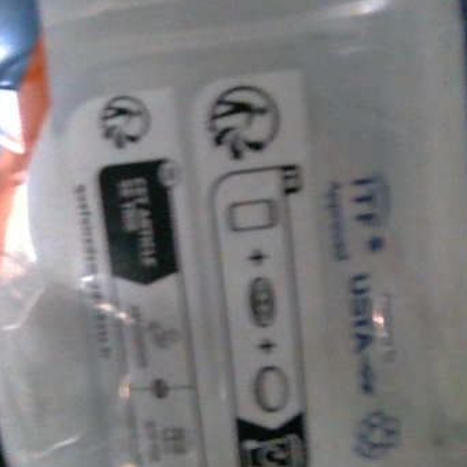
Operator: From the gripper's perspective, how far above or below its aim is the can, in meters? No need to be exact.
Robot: up 0.05 metres
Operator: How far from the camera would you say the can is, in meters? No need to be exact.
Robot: roughly 0.06 metres
